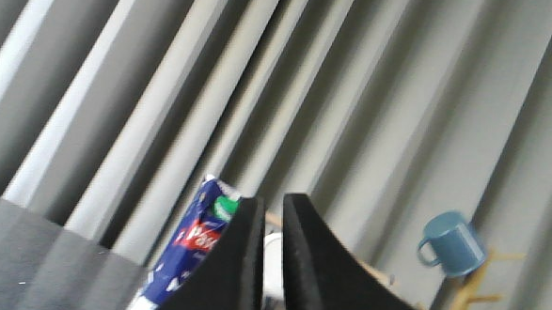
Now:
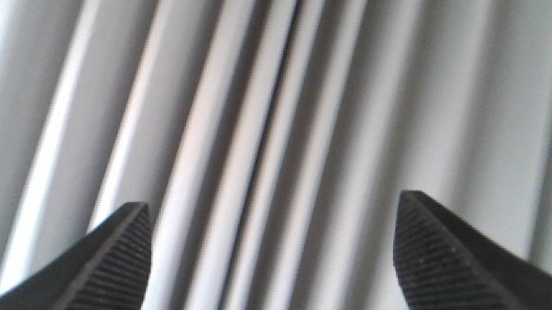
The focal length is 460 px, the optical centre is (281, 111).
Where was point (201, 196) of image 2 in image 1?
[197, 65]
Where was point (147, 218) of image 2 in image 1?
on the gripper
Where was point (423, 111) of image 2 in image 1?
[425, 30]
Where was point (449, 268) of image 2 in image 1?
on the gripper
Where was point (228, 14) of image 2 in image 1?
out of view
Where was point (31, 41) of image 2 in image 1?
out of view
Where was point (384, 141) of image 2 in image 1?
[383, 51]
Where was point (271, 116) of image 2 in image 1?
[282, 1]
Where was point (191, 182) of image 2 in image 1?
[192, 44]
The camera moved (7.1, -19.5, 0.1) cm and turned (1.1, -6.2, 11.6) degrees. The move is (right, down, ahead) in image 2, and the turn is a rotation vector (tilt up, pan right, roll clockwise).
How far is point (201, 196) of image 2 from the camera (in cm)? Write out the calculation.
In image 1: (197, 65)
Lens distortion: small
Without the rotation = (197, 65) rotated by (-1.1, 6.2, -11.6) degrees = (241, 87)
Shift in y = 87 − 196 = -109 px
Pixels from centre = 87 − 111 = -24 px
Depth = (focal length × move down − pixels from centre × move ahead) / shift = (460 × (-19.5) − (-24) × 0.1) / (-109) = (-8970 − (-2.4)) / (-109) = -8967.6 / (-109) = 82.3 cm
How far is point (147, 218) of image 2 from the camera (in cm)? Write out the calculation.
In image 1: it moves with the camera, so can't triangulate
Estimated depth ≈ 11.9 cm
